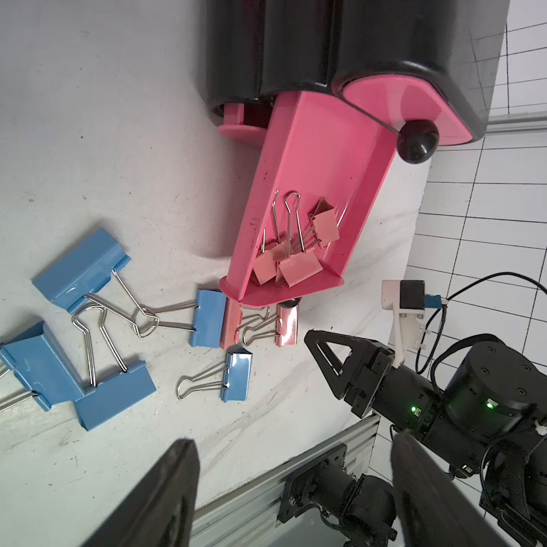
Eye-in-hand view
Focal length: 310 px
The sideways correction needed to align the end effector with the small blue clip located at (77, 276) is 0.132 metres left.
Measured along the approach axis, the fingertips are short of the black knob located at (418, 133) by 0.182 metres.
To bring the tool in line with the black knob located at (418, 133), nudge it right.
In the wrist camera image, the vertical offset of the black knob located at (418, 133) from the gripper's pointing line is 0.072 metres up.
